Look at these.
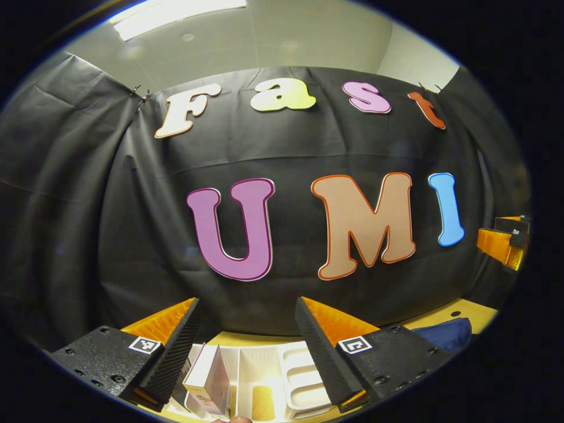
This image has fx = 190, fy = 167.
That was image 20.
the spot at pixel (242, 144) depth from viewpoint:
0.57 meters
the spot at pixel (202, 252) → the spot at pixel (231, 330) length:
0.40 meters
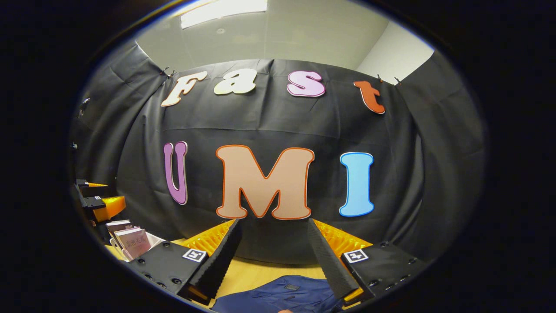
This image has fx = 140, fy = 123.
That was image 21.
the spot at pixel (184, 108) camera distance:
0.50 meters
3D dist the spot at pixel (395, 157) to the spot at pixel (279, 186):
0.53 meters
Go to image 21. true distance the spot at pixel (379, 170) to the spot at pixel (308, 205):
0.34 meters
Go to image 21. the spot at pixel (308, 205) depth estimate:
0.48 meters
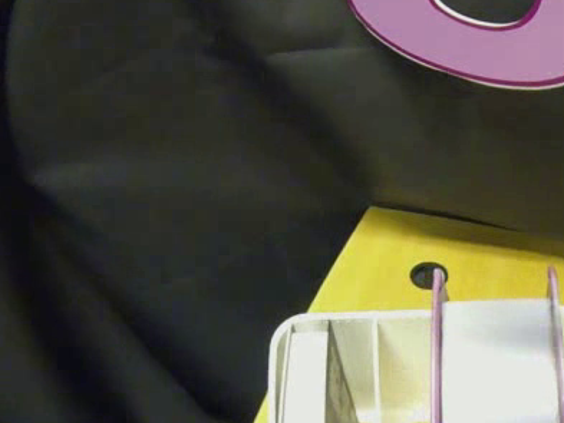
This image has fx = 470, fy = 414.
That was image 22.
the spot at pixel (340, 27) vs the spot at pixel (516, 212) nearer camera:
The spot at pixel (340, 27)
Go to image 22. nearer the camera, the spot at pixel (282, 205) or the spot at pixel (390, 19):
The spot at pixel (390, 19)
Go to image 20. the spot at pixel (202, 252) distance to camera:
0.56 meters
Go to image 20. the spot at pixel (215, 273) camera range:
0.56 meters
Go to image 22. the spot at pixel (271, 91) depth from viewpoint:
0.57 meters
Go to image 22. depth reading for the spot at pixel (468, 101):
0.46 meters
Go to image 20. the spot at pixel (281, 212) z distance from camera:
0.52 meters
